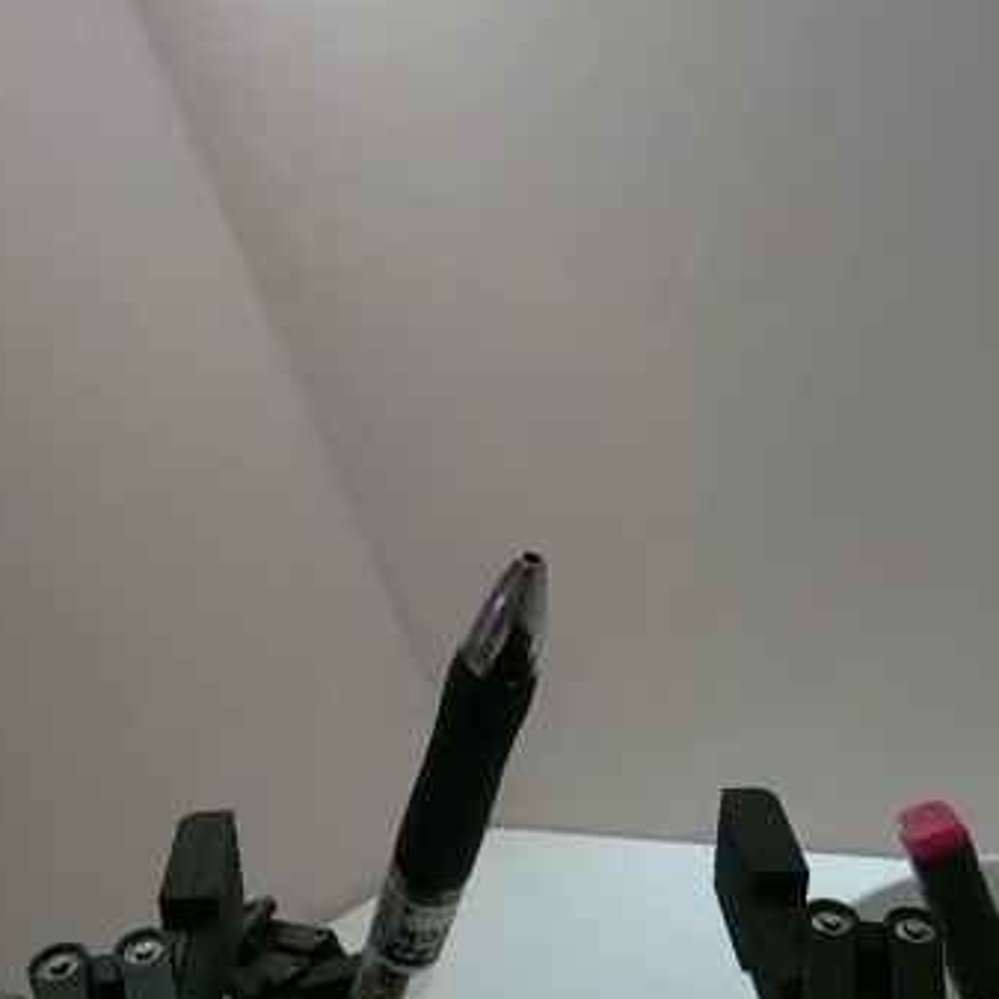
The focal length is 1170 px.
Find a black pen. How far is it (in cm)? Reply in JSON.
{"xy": [493, 671], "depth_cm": 14.7}
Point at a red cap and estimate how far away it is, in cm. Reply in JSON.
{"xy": [935, 831], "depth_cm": 25.2}
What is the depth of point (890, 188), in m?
0.492
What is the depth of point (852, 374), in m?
0.543
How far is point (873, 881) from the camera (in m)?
0.615
